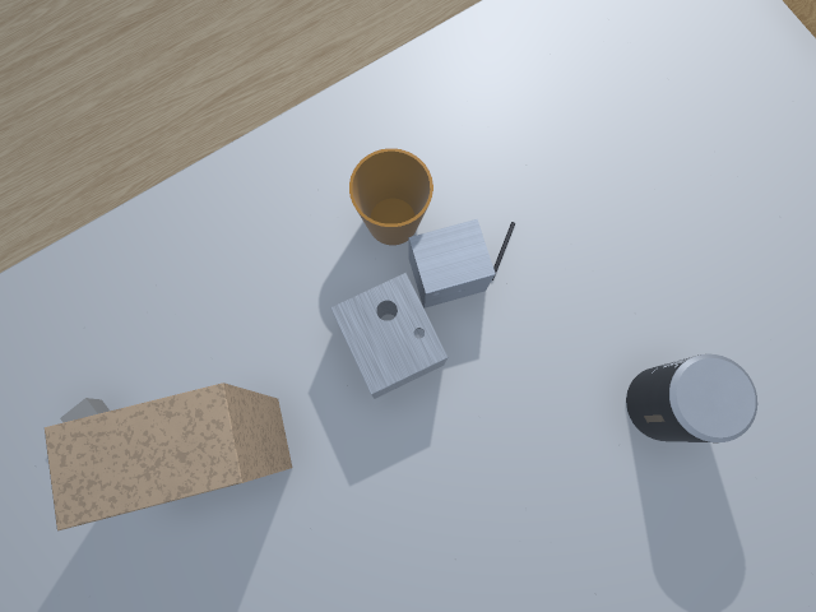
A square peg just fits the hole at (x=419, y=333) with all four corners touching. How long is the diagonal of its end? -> ~1 cm
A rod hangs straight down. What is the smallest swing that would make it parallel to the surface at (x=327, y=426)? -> ~90°
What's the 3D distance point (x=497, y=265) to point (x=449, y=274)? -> ~9 cm
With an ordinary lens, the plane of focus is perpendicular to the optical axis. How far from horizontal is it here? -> ~12°
